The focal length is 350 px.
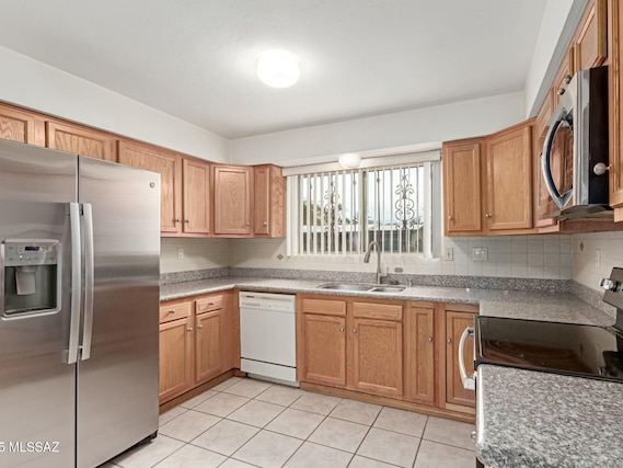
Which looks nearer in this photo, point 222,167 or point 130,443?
point 130,443

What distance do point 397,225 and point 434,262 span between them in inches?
18.6

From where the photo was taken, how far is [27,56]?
6.84 ft

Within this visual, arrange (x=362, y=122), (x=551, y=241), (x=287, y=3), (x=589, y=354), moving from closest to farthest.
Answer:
(x=589, y=354) → (x=287, y=3) → (x=551, y=241) → (x=362, y=122)

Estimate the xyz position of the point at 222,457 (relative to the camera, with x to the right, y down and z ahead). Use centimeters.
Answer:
(-53, 133, 207)

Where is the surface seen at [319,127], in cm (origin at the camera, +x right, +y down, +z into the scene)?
(8, -102, 335)

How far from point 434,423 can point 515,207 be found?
158 cm

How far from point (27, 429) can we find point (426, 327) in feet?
7.71

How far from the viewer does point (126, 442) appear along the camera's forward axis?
2062mm

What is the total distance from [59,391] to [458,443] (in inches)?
89.8

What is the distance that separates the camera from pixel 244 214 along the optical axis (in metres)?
3.58

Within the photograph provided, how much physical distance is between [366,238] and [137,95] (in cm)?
228

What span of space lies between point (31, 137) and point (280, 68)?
1.54 metres

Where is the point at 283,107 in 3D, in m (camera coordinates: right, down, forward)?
(-0.24, -1.05, 2.91)

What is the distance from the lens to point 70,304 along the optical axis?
1.77m

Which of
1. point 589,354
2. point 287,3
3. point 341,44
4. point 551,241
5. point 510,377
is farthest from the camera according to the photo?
point 551,241

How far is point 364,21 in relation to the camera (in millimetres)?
1765

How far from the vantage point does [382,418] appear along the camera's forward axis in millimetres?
2512

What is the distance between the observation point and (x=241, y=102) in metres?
2.80

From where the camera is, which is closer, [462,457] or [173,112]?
[462,457]

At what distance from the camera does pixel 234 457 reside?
2074mm

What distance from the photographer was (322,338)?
9.61ft
